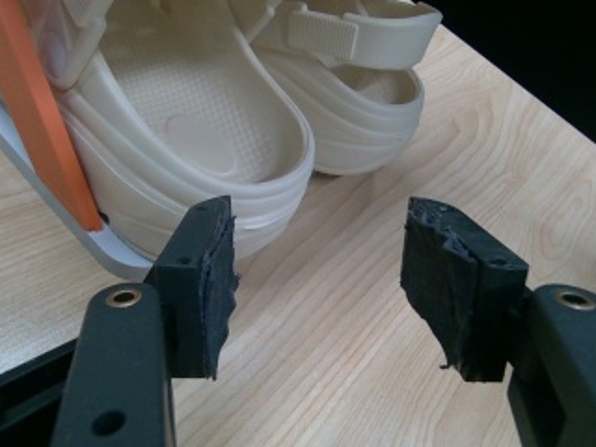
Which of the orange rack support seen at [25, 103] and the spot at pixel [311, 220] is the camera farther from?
The spot at pixel [311, 220] sits farther back.
